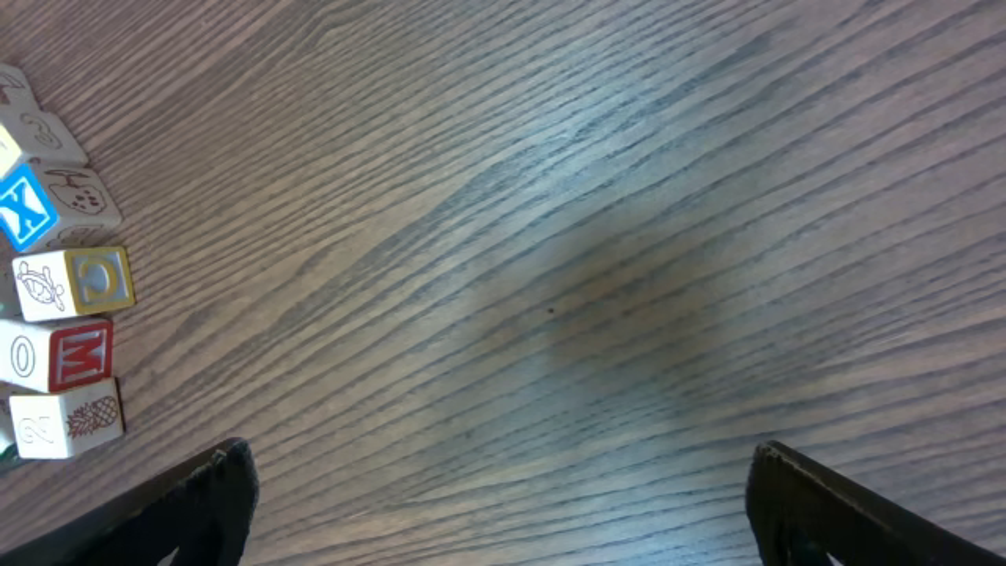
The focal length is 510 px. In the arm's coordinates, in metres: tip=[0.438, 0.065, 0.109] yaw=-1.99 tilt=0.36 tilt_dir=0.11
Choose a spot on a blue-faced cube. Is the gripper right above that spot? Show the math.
Blue-faced cube: pixel (60, 213)
Going straight down, the gripper lands at: (553, 334)
Gap right in the picture: about -0.213 m
Gap up in the picture: about 0.048 m
Picture right, in the arm's axes = (cos(yaw), sin(yaw)) = (cos(-1.99), sin(-1.99)) = (-0.407, -0.913)
Picture up, in the arm's axes = (-sin(yaw), cos(yaw)) = (0.913, -0.407)
Move = gap right * picture right + gap up * picture up = -0.213 * (-0.407, -0.913) + 0.048 * (0.913, -0.407) = (0.131, 0.175) m
Target = tip + move = (0.438, 0.065) + (0.131, 0.175) = (0.569, 0.240) m
Distance to move = sqrt(0.131^2 + 0.175^2) = 0.219 m
Lined up (within 0.02 m)? 0.219 >= 0.02, so no
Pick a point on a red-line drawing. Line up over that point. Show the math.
Red-line drawing: pixel (96, 415)
Going straight down, the gripper lands at: (553, 334)
Gap right in the picture: about -0.221 m
Gap up in the picture: about -0.049 m
Picture right, in the arm's axes = (cos(yaw), sin(yaw)) = (cos(-1.99), sin(-1.99)) = (-0.407, -0.913)
Picture up, in the arm's axes = (-sin(yaw), cos(yaw)) = (0.913, -0.407)
Move = gap right * picture right + gap up * picture up = -0.221 * (-0.407, -0.913) + (-0.049) * (0.913, -0.407) = (0.045, 0.222) m
Target = tip + move = (0.438, 0.065) + (0.045, 0.222) = (0.483, 0.287) m
Distance to move = sqrt(0.045^2 + 0.222^2) = 0.227 m
Lined up before the move (within 0.02 m)? 0.227 >= 0.02, so no
